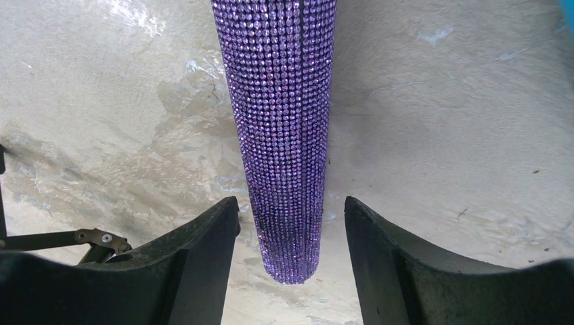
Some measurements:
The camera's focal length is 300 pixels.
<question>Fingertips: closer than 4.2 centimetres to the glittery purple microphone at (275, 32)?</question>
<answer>No.</answer>
